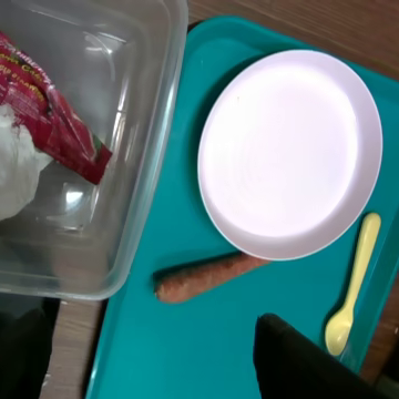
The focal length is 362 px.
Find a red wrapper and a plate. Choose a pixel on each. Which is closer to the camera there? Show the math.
Red wrapper: at (21, 93), depth: about 26.0 cm
Plate: at (288, 150), depth: about 33.8 cm
Comparison: 26.0 < 33.8
Answer: red wrapper
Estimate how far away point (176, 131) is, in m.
0.311
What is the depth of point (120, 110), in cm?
29.3
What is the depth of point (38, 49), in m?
0.269
